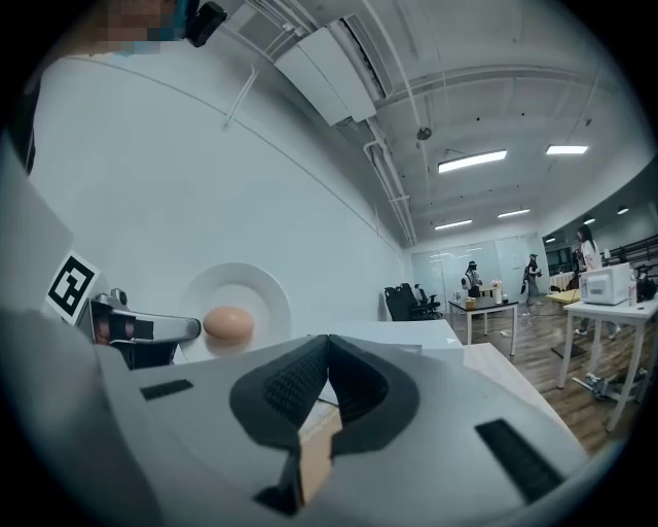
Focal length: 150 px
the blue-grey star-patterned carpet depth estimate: not in the image
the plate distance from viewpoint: 0.19 m
